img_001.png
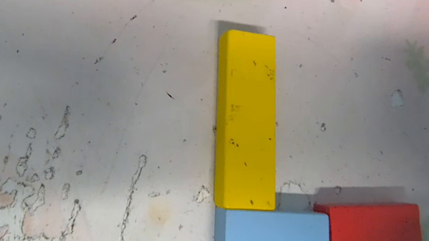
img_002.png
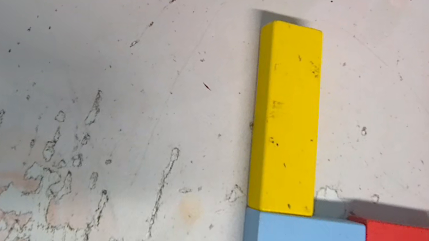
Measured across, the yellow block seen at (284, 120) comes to 0.03 metres.
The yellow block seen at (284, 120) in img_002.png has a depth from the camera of 0.19 metres.
